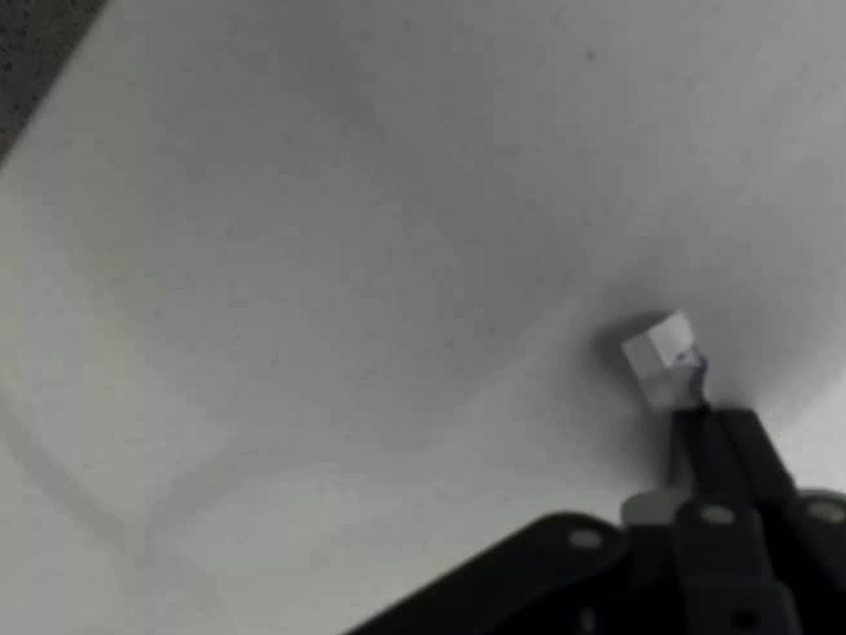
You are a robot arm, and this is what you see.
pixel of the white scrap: (661, 357)
